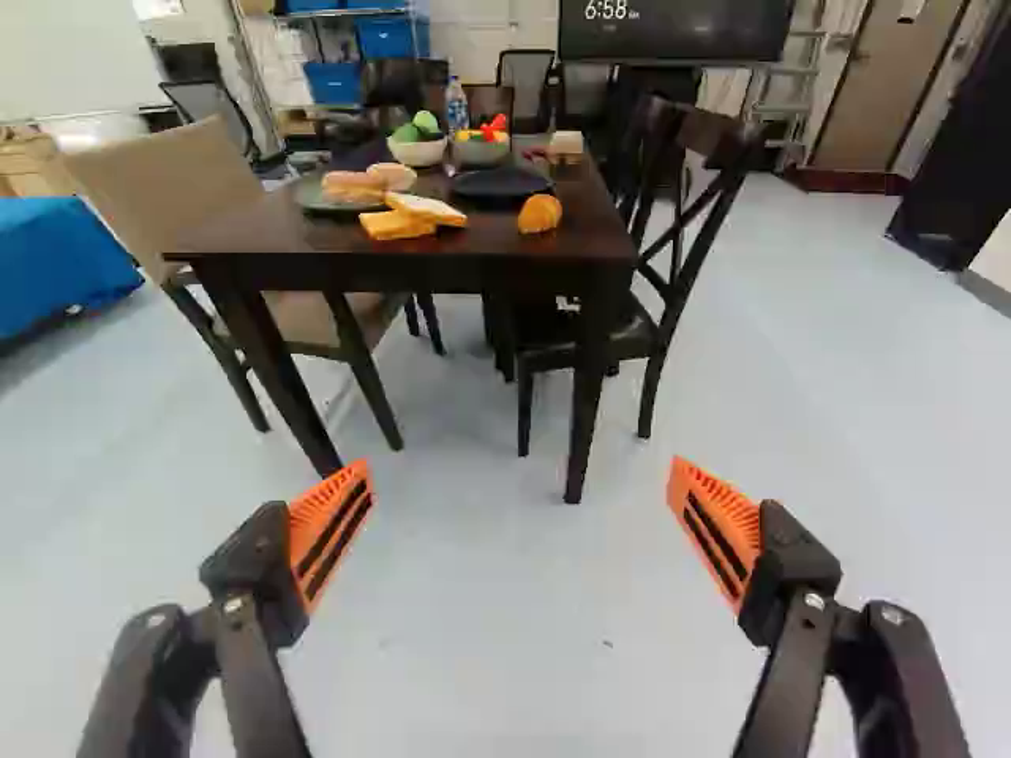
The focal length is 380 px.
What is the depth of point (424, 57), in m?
3.032
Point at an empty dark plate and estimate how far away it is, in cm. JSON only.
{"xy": [499, 185], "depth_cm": 88.2}
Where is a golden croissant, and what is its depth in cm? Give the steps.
Location: (539, 215)
Opposite edges: (518, 214), (561, 214)
Size in pixels = 561 − 518 = 43 px
True size ≈ 8.0 cm
Distance = focal length × true size / size in pixels = 380 × 8.0 / 43 = 70.7 cm
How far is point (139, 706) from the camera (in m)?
0.080
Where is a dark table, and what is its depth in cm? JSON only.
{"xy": [428, 273], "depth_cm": 62.0}
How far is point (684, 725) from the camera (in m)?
0.707
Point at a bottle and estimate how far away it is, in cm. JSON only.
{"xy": [457, 106], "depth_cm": 100.6}
